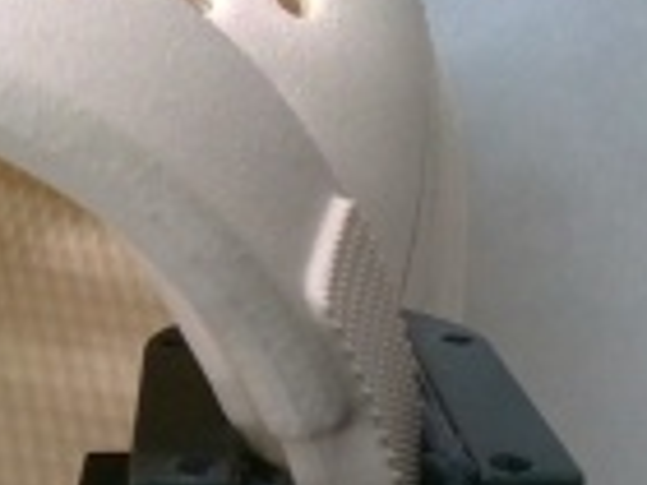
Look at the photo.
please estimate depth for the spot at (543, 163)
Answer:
Looks like 20.9 cm.
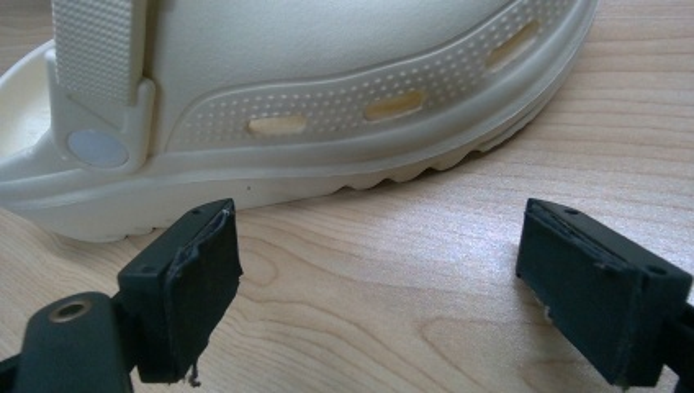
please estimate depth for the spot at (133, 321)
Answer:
Looks like 6.2 cm.
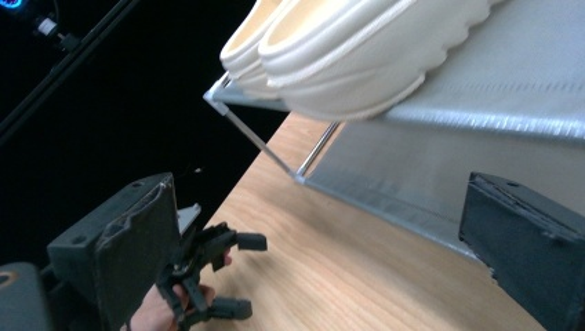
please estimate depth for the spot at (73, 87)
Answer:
Looks like 99.1 cm.
